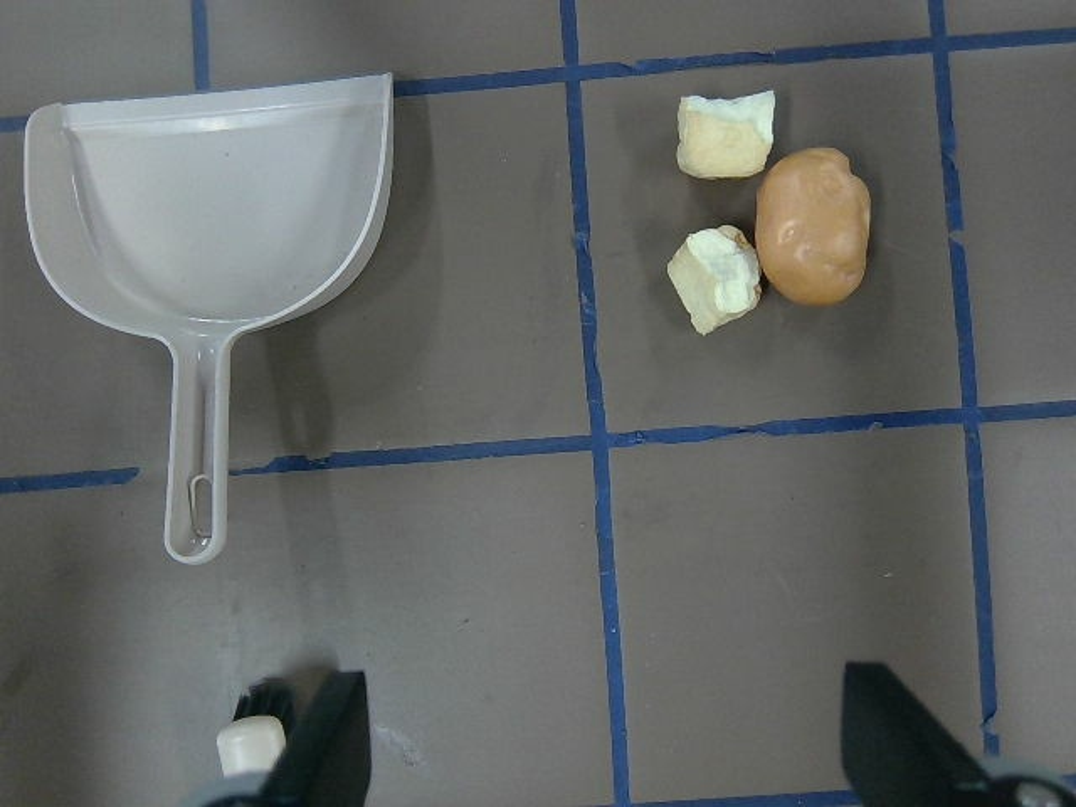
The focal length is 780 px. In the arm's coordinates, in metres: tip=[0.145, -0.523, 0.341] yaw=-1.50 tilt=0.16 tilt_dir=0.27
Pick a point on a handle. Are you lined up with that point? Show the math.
Handle: pixel (195, 500)
Spot straight below the gripper: (580, 527)
Error right in the picture ≈ -0.216 m
Error up in the picture ≈ 0.026 m
Picture right, in the arm's axes = (cos(yaw), sin(yaw)) = (cos(-1.50), sin(-1.50)) = (0.071, -0.997)
Picture up, in the arm's axes = (-sin(yaw), cos(yaw)) = (0.997, 0.071)
Move = error right × picture right + error up × picture up = -0.216 × (0.071, -0.997) + 0.026 × (0.997, 0.071) = (0.011, 0.217) m
Target = tip + move = (0.145, -0.523) + (0.011, 0.217) = (0.156, -0.306) m
Length of the move = √(0.011² + 0.217²) = 0.217 m
Lined up (within 0.02 m)? 0.217 ≥ 0.02, so no
